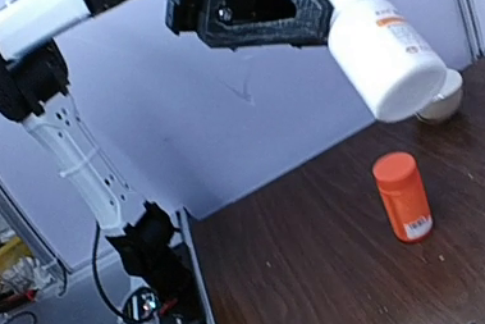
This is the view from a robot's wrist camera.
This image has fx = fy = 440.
Query: If the gripper is at the image centre, which way, left or right, must it move in the image to get away from the white bowl seen at column 449, row 109?
Options: right | left
Result: left
Query: A crop window starts centred on the image; to move it farther from the orange bottle seen at column 398, row 177, should it slide right or left?
Options: left | right
Result: left
Query: Is the white bowl seen at column 449, row 109 farther from the left or right edge of the photo?
Options: left | right
Result: left
